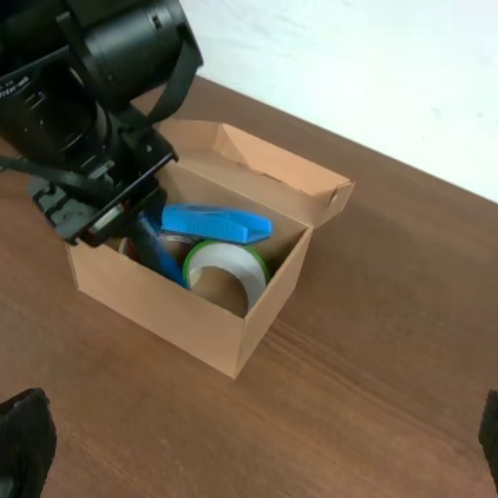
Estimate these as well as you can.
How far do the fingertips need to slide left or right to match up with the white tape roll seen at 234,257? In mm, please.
left: 40
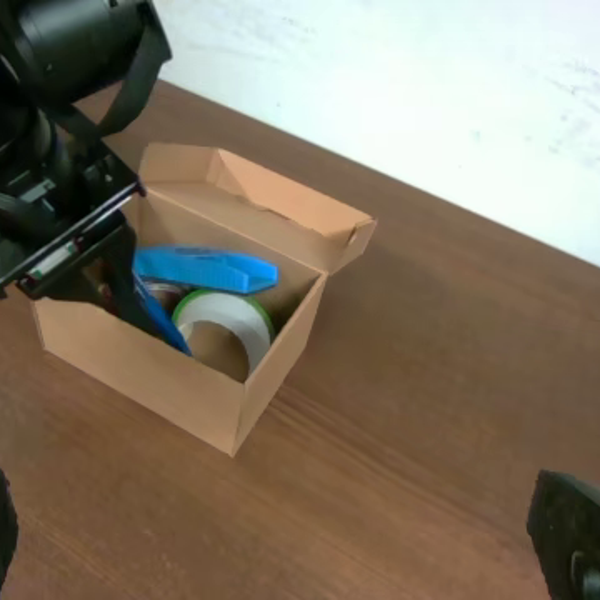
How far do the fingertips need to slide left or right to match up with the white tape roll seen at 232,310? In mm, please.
left: 40
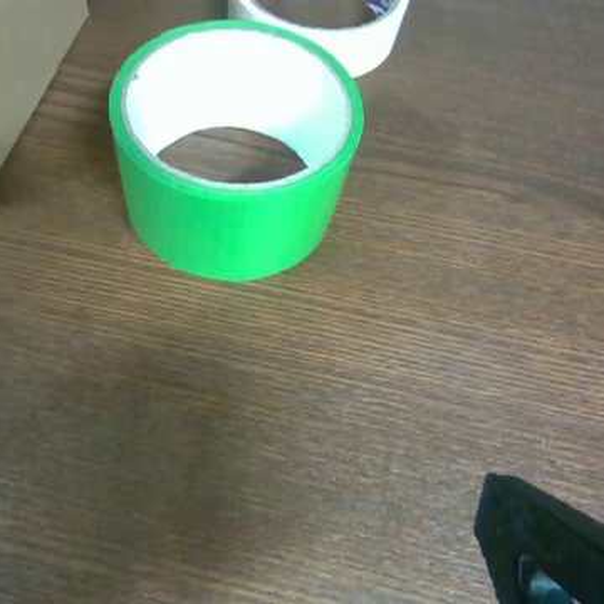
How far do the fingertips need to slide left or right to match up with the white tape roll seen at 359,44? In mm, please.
right: 63
